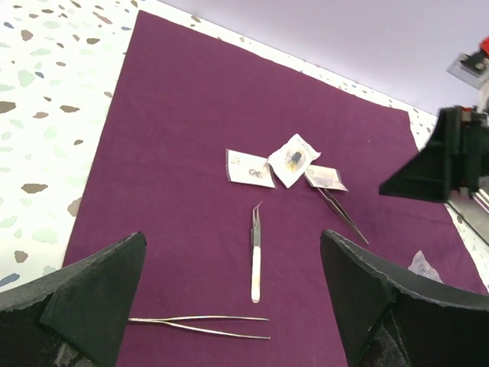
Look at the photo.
Counting everything to the gripper's left as seen by the camera, is the thin pointed metal instrument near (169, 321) one of the things counted?
yes
If the small white packet near (289, 162) is ranked as less distant from the camera than the thin pointed metal instrument, is that ranking correct or wrong?
wrong
If I crop a thin strip at a time from the left side, which of the thin pointed metal instrument or the small white packet near (289, 162) stays in the picture longer?
the small white packet
If you scatter-plot the objects' pixel coordinates on matplotlib's default y-up axes without inverting them, which of the thin pointed metal instrument or the small white packet near (289, 162) is plotted lower?
the small white packet
Were the two exactly the same model, which would appear tinier in this gripper's view, the small white packet near (289, 162) or the thin pointed metal instrument?
the small white packet
